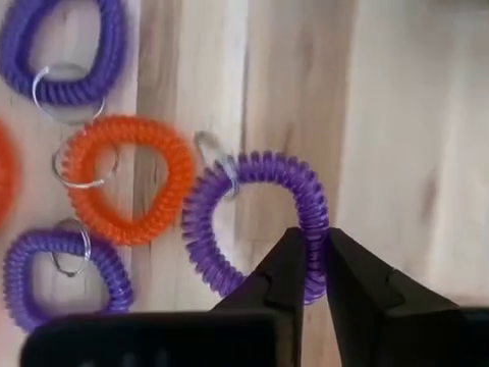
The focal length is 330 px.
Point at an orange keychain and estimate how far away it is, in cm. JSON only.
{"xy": [113, 130], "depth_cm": 13.1}
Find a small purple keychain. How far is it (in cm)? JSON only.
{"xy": [57, 240], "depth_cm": 13.5}
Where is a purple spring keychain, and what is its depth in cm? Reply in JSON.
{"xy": [82, 92], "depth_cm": 13.2}
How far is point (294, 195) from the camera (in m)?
0.10
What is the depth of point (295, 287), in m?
0.07
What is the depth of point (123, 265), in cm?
14.3
